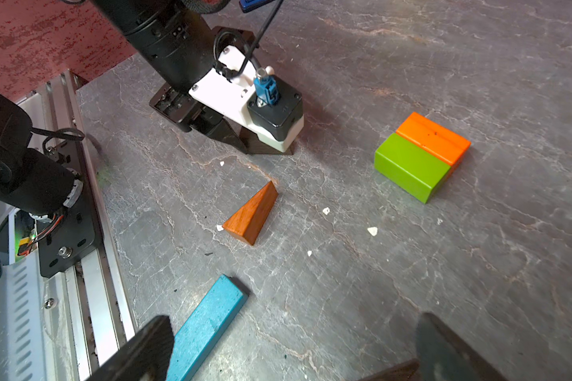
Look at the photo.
**Question:** How far does the arm still need to advance before the fingertips are even with the green block at [412, 168] in cm? Roughly is fine. Say it as you would aloud.
**Answer:** Sixteen centimetres

**Question:** The orange block at [428, 134] — how much sideways and how much up or down to line up in cm? Roughly is fine. Say it as you would aloud.
**Answer:** Right by thirteen centimetres, up by one centimetre

**Question:** How far laterally do the gripper fingers have to travel to be aligned with the green block at [412, 168] in cm? Roughly is fine. Say it as you would aloud.
**Answer:** Right by eleven centimetres

**Question:** How far does the hand have to reach forward to get level with the orange block at [428, 134] in cm? Roughly is fine. Say it as you would aloud.
**Answer:** Nineteen centimetres

